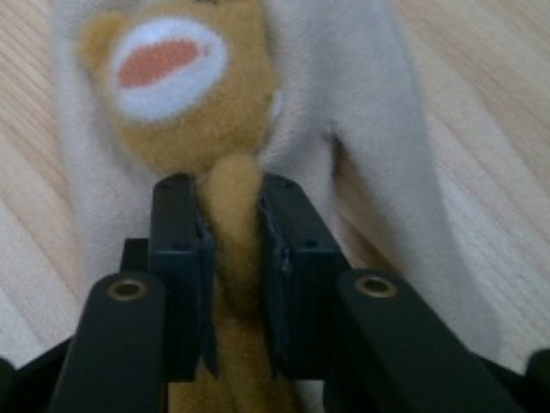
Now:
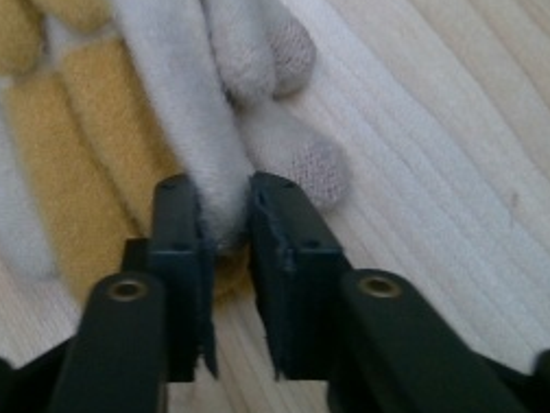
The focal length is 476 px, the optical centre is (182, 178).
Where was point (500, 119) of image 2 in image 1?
[25, 326]
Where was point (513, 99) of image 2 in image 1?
[39, 297]
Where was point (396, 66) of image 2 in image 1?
out of view
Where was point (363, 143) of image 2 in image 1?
out of view
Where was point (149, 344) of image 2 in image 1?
on the gripper
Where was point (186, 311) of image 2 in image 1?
on the gripper
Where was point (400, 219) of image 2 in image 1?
out of view
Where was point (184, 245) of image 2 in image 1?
on the gripper
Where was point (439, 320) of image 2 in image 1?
on the gripper
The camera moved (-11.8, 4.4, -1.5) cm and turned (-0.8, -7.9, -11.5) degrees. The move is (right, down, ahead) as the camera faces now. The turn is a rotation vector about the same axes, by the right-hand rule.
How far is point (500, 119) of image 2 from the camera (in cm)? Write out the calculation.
In image 1: (25, 326)
Lens distortion: small
Corrected for the turn = (25, 326) rotated by (0.8, 7.9, 11.5) degrees = (71, 287)
Shift in x = 71 − 500 = -429 px
Pixels from centre = 71 − 182 = -111 px
Depth = (focal length × move right − pixels from centre × move ahead) ÷ shift = (476 × (-11.8) − (-111) × (-1.5)) ÷ (-429) = (-5616.8 − 166.5) ÷ (-429) = -5783.3 ÷ (-429) = 13.5 cm
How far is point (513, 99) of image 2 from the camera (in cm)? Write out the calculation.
In image 1: (39, 297)
Lens distortion: small
Corrected for the turn = (39, 297) rotated by (0.8, 7.9, 11.5) degrees = (89, 263)
Shift in x = 89 − 513 = -424 px
Pixels from centre = 89 − 182 = -93 px
Depth = (focal length × move right − pixels from centre × move ahead) ÷ shift = (476 × (-11.8) − (-93) × (-1.5)) ÷ (-424) = (-5616.8 − 139.5) ÷ (-424) = -5756.3 ÷ (-424) = 13.6 cm
